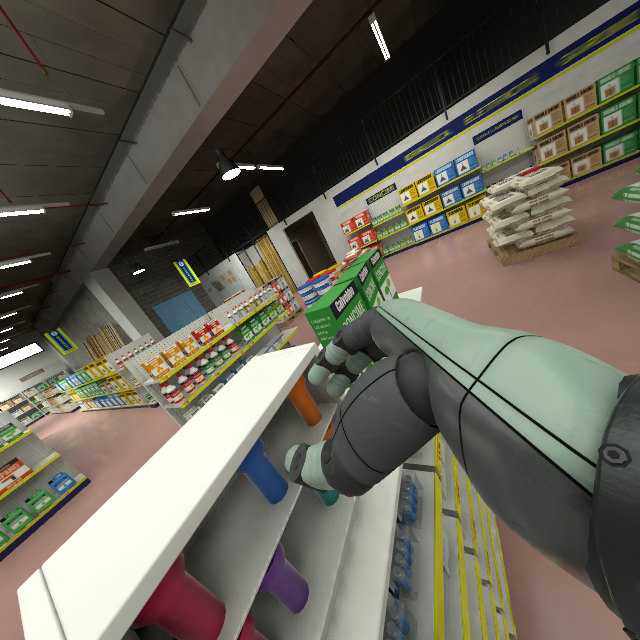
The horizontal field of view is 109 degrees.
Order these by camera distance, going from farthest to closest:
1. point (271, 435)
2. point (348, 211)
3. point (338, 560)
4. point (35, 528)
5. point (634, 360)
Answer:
point (348, 211) → point (35, 528) → point (634, 360) → point (271, 435) → point (338, 560)

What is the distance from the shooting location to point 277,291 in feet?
20.584

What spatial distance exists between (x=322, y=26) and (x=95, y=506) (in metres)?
9.691

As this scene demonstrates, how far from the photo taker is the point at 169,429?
3.919 meters

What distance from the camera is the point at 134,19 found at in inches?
134.50

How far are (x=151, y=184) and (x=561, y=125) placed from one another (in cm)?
940.1

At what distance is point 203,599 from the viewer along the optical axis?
182mm

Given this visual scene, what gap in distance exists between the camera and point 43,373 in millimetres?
15653

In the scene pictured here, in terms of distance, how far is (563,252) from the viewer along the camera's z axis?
294.6 cm

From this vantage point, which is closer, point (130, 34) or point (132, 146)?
point (130, 34)

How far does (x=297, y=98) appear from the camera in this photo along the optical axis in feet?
23.268

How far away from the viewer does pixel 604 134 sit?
475.1cm

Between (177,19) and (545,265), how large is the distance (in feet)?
20.695

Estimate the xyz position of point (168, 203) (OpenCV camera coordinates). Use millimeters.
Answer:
(-6098, -4689, 9215)

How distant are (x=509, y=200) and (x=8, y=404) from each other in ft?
82.338

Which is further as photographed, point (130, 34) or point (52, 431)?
point (52, 431)

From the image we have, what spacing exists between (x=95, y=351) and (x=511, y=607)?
18129 mm

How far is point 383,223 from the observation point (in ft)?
25.121

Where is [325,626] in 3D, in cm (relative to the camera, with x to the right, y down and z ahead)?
(0.6, 31.1, 23.2)

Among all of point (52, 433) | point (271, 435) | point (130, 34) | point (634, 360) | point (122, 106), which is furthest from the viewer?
point (52, 433)

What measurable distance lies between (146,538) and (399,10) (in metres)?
10.097

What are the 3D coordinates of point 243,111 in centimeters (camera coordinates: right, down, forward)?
(-214.5, -584.7, 642.0)

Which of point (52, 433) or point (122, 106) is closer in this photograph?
point (122, 106)
